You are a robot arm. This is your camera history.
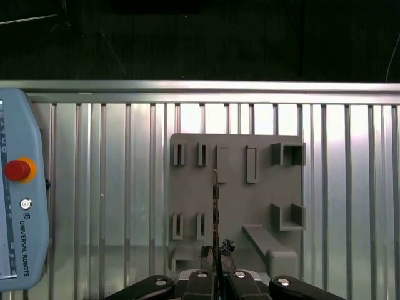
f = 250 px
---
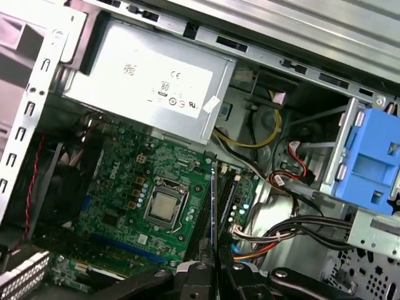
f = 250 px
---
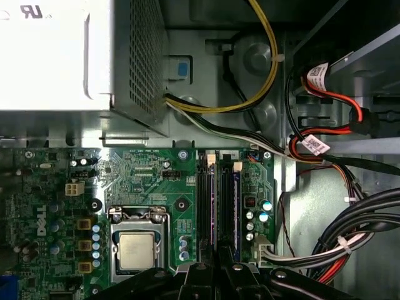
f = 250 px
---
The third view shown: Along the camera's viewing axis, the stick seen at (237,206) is 19.8 centimeters out.
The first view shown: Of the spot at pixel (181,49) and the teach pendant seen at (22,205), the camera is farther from the spot at pixel (181,49).
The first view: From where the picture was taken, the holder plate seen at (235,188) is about 39.0 centimeters away.
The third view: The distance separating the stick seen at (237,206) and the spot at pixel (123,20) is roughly 15.6 centimeters.
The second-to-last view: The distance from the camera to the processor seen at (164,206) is 35.0 centimeters.
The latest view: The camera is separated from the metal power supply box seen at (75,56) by 7.2 centimeters.
